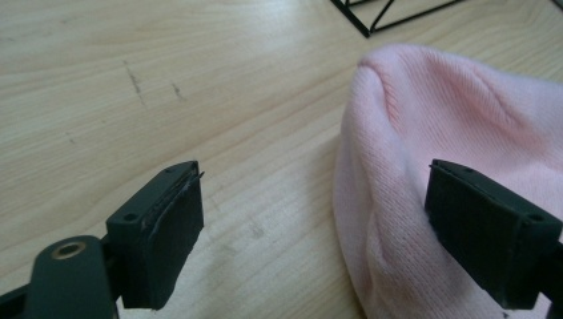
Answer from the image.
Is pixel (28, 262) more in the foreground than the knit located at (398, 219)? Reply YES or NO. NO
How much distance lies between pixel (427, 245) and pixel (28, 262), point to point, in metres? roughly 0.166m
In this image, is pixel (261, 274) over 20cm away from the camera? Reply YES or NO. NO
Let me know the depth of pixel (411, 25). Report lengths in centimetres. roughly 23.0cm
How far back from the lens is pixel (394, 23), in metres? roughly 0.226m
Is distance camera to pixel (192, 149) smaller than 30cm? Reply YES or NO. YES
